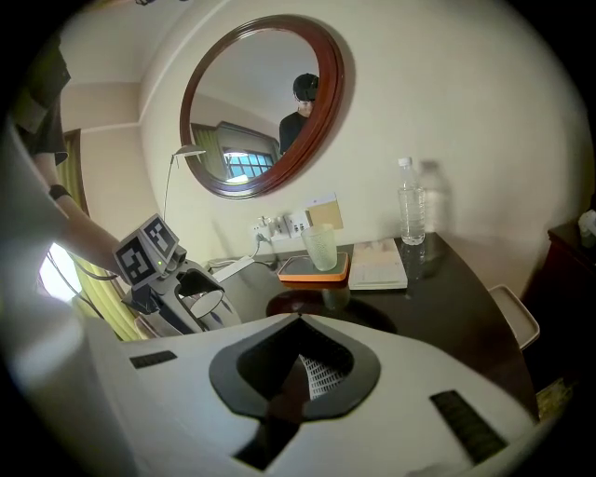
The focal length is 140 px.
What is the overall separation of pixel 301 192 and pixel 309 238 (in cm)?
21.8

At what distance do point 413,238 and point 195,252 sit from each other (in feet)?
4.170

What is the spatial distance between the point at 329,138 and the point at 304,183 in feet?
0.516

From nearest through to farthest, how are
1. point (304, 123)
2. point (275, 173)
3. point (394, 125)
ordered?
1. point (394, 125)
2. point (304, 123)
3. point (275, 173)

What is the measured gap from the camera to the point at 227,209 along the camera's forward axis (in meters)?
0.609

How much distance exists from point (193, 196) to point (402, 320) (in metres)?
1.006

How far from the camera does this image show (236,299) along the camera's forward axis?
360 mm

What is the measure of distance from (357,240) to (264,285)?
0.328 metres

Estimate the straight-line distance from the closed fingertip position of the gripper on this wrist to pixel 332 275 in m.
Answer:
0.218

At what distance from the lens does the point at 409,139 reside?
0.270 m

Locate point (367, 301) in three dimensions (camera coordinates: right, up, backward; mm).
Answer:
(122, -110, -231)

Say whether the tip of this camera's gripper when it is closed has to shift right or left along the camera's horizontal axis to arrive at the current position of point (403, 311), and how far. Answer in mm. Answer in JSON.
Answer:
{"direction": "right", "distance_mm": 173}

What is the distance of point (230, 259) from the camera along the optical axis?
0.718m

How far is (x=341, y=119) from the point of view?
0.313 m

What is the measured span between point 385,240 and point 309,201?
0.862ft

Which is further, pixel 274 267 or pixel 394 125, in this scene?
pixel 274 267

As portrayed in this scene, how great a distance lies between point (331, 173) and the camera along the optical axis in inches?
15.45

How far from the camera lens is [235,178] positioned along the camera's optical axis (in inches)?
20.15

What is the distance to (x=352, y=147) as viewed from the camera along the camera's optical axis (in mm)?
338

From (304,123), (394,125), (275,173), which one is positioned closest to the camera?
(394,125)

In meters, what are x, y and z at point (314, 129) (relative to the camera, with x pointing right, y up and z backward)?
(0.037, 0.310, -0.328)

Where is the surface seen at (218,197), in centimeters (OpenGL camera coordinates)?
(-39.7, 21.4, -60.2)

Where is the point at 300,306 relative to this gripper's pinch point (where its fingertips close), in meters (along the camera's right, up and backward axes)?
(0.006, -0.082, -0.167)

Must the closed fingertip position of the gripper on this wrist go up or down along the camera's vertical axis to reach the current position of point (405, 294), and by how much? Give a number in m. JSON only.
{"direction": "down", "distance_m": 0.043}

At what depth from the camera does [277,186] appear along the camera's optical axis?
0.450 metres

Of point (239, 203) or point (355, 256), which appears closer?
point (355, 256)

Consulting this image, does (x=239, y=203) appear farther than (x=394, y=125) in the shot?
Yes
